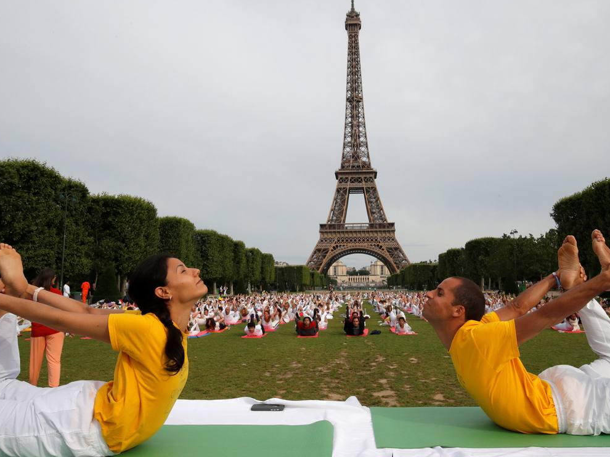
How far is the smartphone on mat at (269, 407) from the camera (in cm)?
412.9
